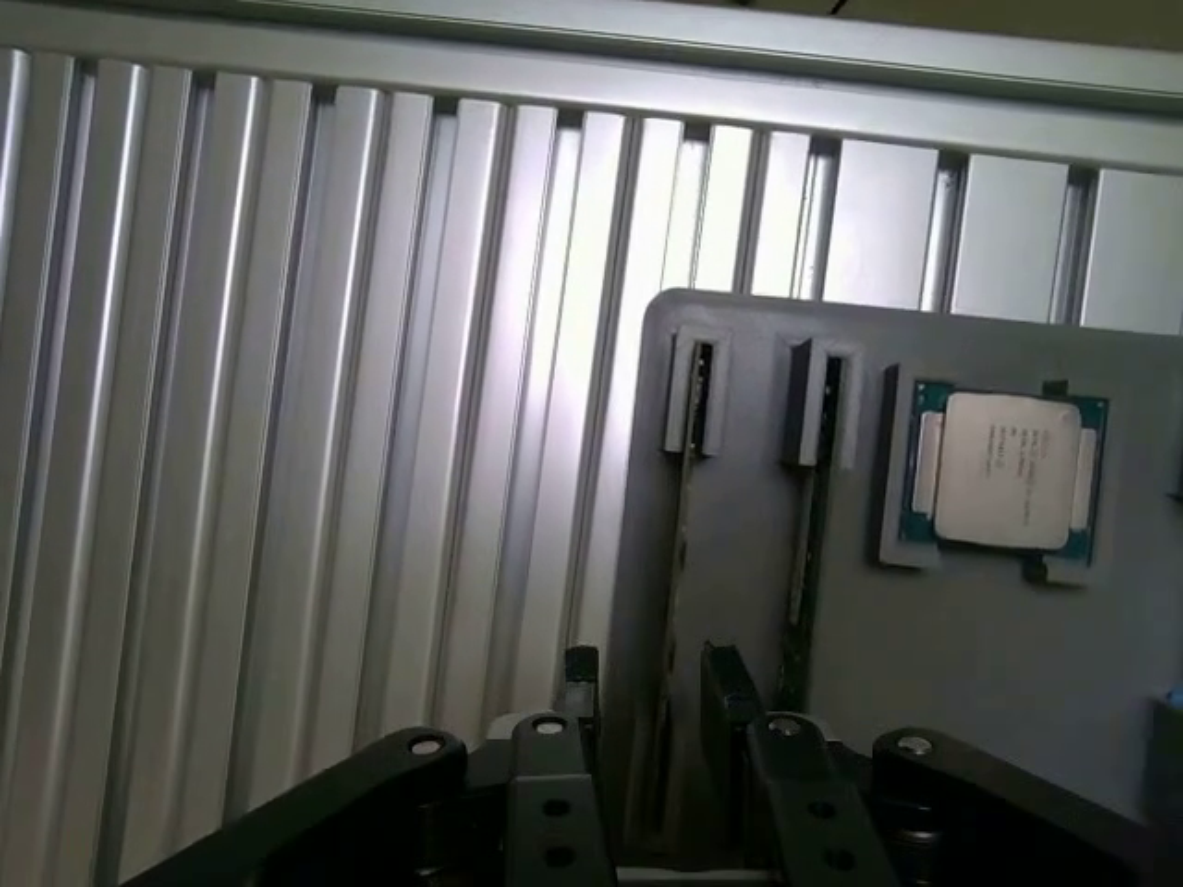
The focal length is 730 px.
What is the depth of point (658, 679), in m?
0.216
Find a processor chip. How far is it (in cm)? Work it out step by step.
Position in the image: (1008, 448)
Edges: (999, 545), (1016, 396)
Apparent size = √((1016 - 999)² + (545 - 396)²) = 150 px
Physical size ≈ 4.2 cm
Depth = focal length × physical size / apparent size = 730 × 4.2 / 150 = 20.4 cm
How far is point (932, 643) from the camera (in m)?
0.216
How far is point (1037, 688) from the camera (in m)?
0.214
